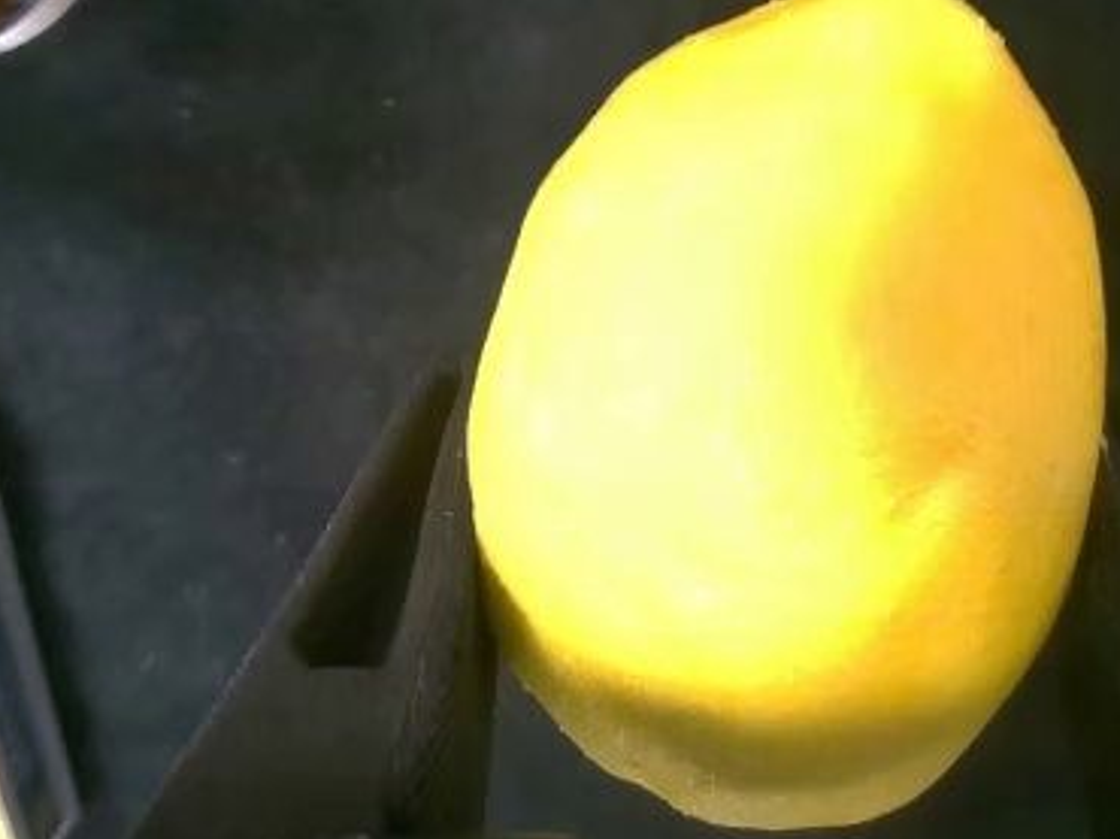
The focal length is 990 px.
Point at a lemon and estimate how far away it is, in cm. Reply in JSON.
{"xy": [785, 398], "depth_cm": 8.2}
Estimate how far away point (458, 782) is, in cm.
9.5
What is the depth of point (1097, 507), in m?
0.105
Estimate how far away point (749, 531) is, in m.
0.085
